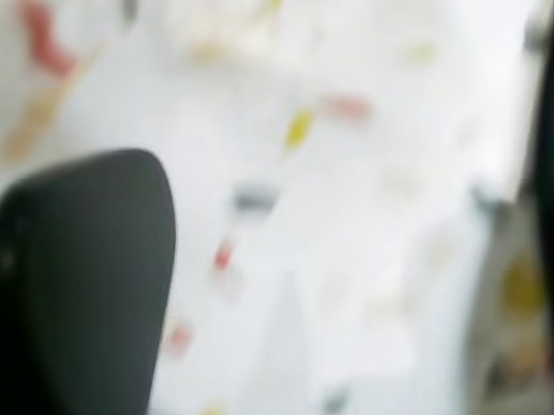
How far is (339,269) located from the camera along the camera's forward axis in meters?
0.175

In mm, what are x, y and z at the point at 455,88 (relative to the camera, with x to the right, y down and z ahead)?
(40, -27, 171)

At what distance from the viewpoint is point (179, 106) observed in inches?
7.16

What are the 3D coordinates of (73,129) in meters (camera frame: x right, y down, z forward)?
(-0.043, -0.017, 0.185)

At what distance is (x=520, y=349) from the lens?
16.7 cm

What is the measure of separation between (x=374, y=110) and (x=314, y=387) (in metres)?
0.063

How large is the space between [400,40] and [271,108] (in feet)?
0.106

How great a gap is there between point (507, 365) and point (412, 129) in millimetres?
57

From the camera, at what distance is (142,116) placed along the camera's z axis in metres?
0.183

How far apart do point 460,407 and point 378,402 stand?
0.061 ft

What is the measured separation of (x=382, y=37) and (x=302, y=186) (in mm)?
38

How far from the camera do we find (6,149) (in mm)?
187

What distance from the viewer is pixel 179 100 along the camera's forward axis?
182mm

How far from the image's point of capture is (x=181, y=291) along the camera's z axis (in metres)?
0.181

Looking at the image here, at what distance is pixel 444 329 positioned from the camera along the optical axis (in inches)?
6.71

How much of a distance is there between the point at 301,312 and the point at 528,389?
54mm

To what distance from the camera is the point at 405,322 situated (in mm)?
172

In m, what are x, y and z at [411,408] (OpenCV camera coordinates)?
(0.030, 0.045, 0.172)
